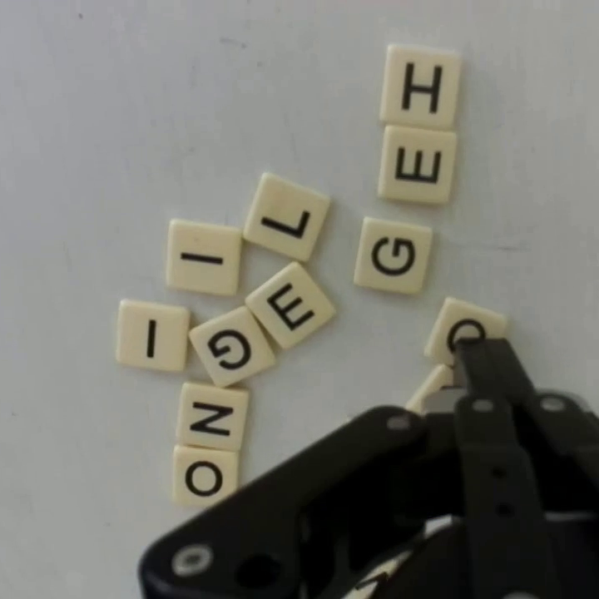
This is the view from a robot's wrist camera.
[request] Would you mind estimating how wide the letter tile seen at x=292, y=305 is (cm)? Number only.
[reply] 2.0
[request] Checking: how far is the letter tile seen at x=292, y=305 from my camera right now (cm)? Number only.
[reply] 16.8
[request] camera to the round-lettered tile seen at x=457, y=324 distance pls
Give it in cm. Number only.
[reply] 17.6
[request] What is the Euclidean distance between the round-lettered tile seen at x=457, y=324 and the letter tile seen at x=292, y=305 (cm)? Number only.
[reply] 4.8
